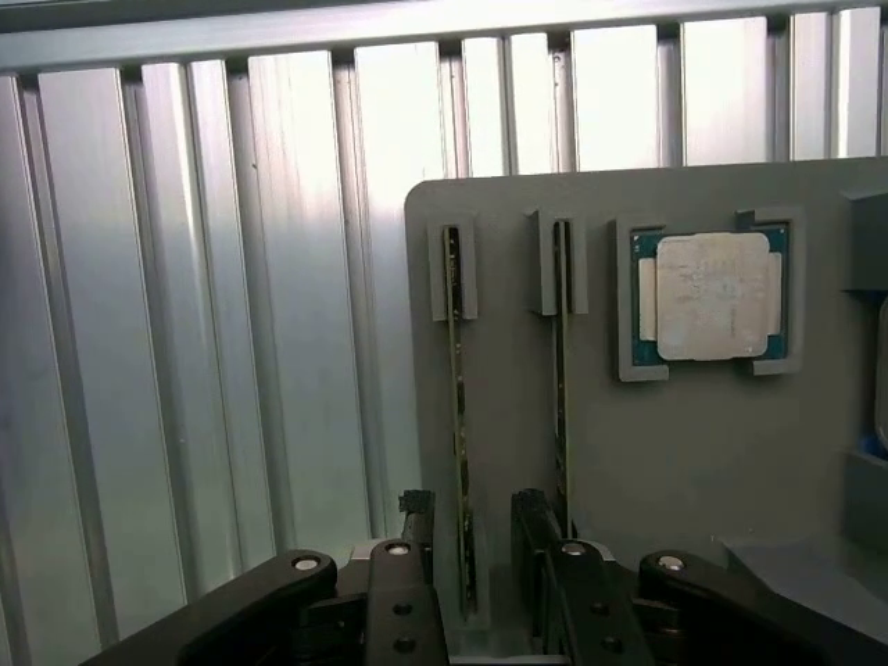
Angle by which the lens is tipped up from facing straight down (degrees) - 5 deg
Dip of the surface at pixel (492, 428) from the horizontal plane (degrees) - 6 deg
